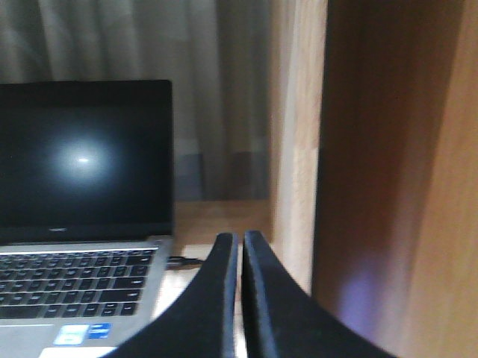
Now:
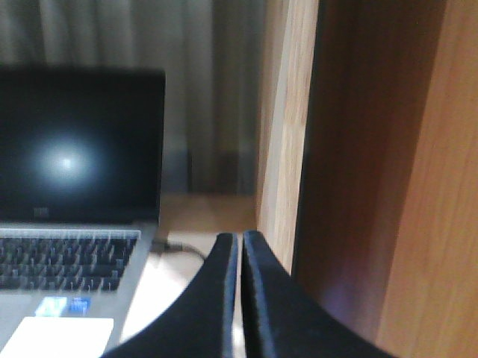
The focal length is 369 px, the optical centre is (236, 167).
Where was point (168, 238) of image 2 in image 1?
[184, 253]
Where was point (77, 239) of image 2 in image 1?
[94, 260]
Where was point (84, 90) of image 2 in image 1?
[90, 105]
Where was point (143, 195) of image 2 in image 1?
[157, 208]
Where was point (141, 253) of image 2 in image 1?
[158, 271]
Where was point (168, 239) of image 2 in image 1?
[184, 253]
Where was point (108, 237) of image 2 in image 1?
[125, 256]
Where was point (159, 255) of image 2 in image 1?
[176, 273]
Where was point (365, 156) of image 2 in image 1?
[384, 159]
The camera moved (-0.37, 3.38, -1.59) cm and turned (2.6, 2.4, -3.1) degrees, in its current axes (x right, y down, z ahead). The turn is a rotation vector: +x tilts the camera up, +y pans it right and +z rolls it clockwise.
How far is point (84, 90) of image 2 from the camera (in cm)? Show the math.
In image 1: (90, 105)
Lens distortion: small
With the camera's turn undone = (90, 105) rotated by (-2.6, -2.4, 3.1) degrees = (76, 113)
Disparity in y = 113 - 90 = 23 px
Pixels from centre = 113 - 167 = -54 px
Depth = (focal length * move down - pixels from centre * move ahead) / disparity = (369 * 3.38 - (-54) * (-1.59)) / 23 = (1247.22 - 85.86) / 23 = 1161.36 / 23 = 50.5 cm
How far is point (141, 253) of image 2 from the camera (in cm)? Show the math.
In image 1: (158, 271)
Lens distortion: small
With the camera's turn undone = (158, 271) rotated by (-2.6, -2.4, 3.1) degrees = (134, 286)
Disparity in y = 286 - 253 = 33 px
Pixels from centre = 286 - 167 = 119 px
Depth = (focal length * move down - pixels from centre * move ahead) / disparity = (369 * 3.38 - 119 * (-1.59)) / 33 = (1247.22 - (-189.21)) / 33 = 1436.43 / 33 = 43.5 cm
